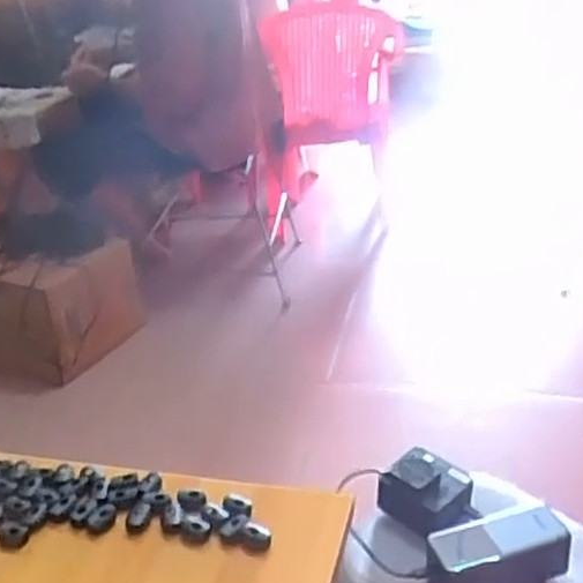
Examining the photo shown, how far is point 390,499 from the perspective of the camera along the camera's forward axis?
2.761 feet

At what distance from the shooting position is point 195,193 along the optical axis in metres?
2.438

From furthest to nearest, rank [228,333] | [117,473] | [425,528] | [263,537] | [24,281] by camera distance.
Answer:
[228,333] > [24,281] > [425,528] > [117,473] > [263,537]

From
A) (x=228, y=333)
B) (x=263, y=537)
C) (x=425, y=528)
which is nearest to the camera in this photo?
(x=263, y=537)

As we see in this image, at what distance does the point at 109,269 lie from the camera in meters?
1.637

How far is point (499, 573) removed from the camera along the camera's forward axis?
751 mm

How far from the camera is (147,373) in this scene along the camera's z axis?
1.846 metres

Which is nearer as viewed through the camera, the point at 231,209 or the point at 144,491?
the point at 144,491

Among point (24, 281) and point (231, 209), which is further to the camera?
point (231, 209)

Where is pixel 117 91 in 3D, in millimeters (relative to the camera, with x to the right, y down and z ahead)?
(-366, -419, 1684)

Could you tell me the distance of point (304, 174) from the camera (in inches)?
106.63

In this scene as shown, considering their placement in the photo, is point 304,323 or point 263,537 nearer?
point 263,537

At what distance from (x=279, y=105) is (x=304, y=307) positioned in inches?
20.46

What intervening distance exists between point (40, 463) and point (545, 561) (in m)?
0.466

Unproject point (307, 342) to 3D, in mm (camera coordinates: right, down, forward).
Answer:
(42, 131, 2069)

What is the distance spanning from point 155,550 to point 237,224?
1.608m

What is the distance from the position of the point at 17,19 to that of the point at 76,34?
15.7 centimetres

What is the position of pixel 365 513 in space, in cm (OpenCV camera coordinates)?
(8.0, 23.9, 86.7)

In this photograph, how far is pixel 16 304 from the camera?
1650 millimetres

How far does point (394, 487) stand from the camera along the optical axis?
32.80 inches

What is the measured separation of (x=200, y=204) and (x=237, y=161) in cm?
48.9

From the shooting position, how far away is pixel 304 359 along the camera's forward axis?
6.862 ft

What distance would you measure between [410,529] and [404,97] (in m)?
2.179
